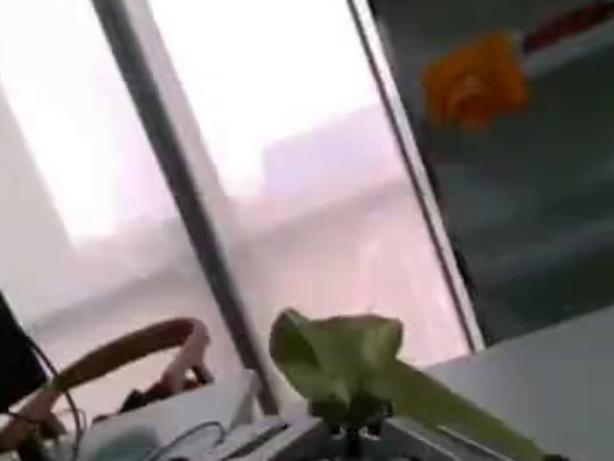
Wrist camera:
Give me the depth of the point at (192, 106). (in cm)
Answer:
179
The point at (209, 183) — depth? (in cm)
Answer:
182
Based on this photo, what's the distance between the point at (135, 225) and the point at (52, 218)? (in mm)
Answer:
293
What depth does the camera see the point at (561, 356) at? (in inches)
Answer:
21
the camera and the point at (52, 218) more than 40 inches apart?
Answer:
yes
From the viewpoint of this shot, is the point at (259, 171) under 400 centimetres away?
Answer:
yes
